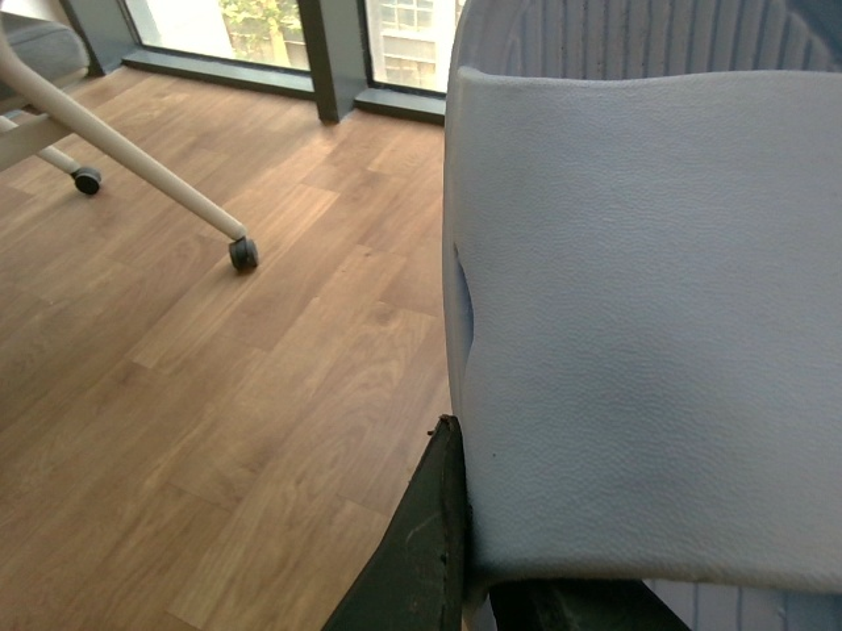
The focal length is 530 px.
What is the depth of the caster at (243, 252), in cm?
92.0
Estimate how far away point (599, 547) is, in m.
0.059
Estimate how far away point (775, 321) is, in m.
0.064
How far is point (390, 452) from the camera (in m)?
0.678
